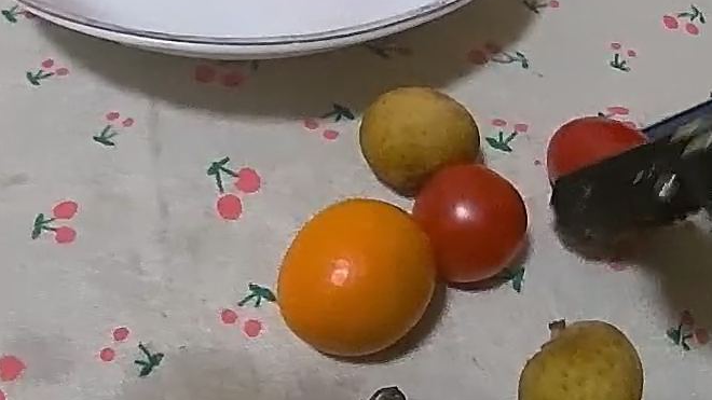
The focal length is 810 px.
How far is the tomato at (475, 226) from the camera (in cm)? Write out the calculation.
Real size ≈ 2.9 cm
Edges: (450, 166), (496, 275)
Size in the image = √((496 - 450)² + (275 - 166)²) = 118 px
Distance from the camera = focal length × real size / size in the image = 810 × 2.9 / 118 = 19.9 cm
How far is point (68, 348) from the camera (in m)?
0.184
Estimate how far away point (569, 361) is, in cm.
17.1
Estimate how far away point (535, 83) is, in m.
0.240
